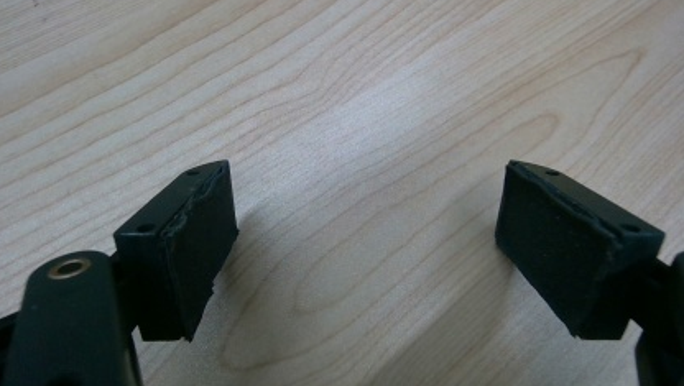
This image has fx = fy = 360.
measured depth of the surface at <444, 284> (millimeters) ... 99
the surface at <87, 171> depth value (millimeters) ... 112
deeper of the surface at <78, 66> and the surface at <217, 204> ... surface at <78, 66>
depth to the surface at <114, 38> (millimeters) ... 134
